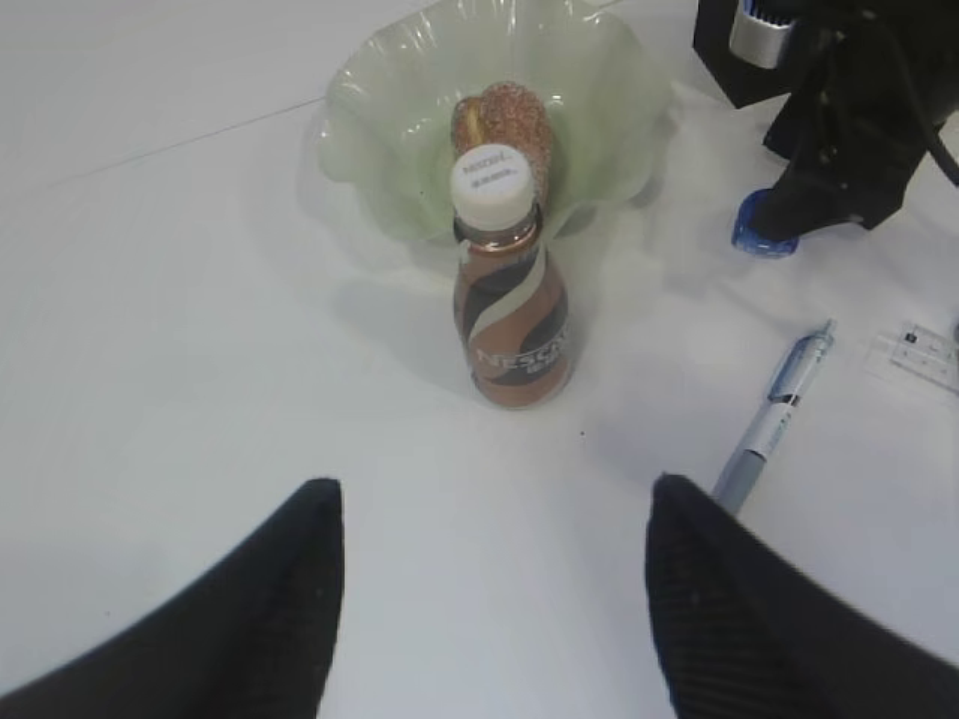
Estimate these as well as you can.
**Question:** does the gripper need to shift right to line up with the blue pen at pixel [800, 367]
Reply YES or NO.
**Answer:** YES

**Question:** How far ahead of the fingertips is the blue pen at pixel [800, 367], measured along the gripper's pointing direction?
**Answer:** 26.0 cm

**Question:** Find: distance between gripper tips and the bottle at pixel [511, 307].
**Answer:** 21.0 cm

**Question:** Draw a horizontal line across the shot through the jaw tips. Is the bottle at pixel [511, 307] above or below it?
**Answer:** above

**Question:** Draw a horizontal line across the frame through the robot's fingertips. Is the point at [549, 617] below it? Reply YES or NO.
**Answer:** YES

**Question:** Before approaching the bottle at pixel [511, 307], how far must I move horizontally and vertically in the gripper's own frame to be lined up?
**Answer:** 1.0 cm right, 3.2 cm down

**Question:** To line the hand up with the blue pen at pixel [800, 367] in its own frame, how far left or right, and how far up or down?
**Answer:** 16.5 cm right, 8.4 cm down

